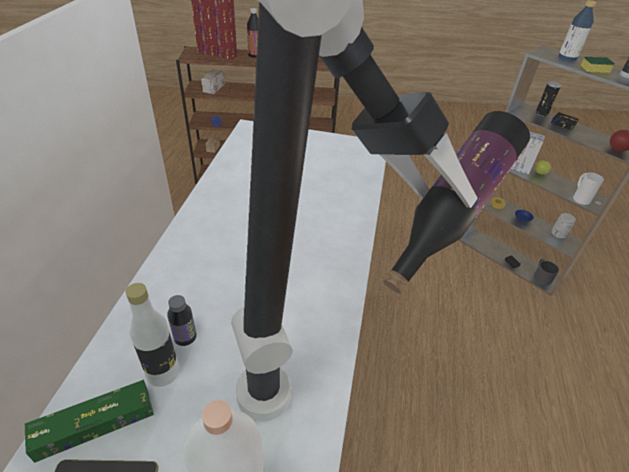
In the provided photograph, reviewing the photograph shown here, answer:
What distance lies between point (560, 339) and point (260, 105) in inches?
78.88

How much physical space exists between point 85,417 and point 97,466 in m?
0.077

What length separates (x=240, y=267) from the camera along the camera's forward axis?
1040 mm

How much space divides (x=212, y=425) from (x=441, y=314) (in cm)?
174.1

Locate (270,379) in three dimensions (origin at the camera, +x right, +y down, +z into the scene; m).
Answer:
(-0.070, 0.231, 0.729)

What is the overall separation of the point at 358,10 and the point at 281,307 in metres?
0.378

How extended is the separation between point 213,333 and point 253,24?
1.728 m

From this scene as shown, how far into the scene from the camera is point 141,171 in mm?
1603

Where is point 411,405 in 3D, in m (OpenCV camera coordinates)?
(0.369, 0.644, 1.720)

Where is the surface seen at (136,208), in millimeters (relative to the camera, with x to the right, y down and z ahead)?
(-633, -99, 1609)

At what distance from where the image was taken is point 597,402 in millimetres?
1769

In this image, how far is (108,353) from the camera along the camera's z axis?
860 millimetres

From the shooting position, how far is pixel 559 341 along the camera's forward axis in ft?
6.479

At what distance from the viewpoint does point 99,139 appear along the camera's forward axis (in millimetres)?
1331

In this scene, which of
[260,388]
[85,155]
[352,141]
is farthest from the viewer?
[352,141]

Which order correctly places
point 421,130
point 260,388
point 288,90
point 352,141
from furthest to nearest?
point 352,141
point 260,388
point 421,130
point 288,90

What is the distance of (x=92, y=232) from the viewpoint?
1.375 m

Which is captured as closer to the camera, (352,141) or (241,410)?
(241,410)

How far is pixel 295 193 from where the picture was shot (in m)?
0.497

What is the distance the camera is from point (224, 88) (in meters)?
2.386

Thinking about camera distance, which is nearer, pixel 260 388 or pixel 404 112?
pixel 404 112

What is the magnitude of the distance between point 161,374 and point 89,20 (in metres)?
0.970
